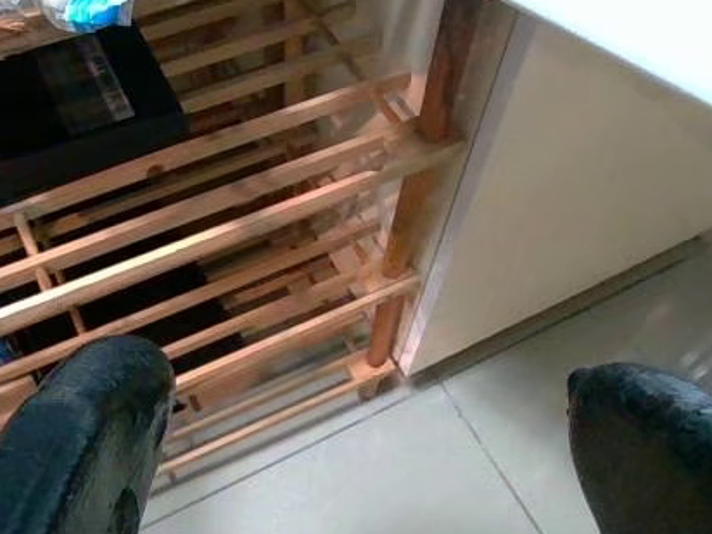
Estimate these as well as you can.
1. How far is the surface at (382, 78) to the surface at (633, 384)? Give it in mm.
Around 445 millimeters, point to point.
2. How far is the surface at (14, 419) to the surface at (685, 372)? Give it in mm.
Around 951 millimeters, point to point.
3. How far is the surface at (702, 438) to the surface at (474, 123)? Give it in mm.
Around 443 millimeters, point to point.
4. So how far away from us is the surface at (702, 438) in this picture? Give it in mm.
73 millimeters from the camera.
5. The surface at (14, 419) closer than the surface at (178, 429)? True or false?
True.
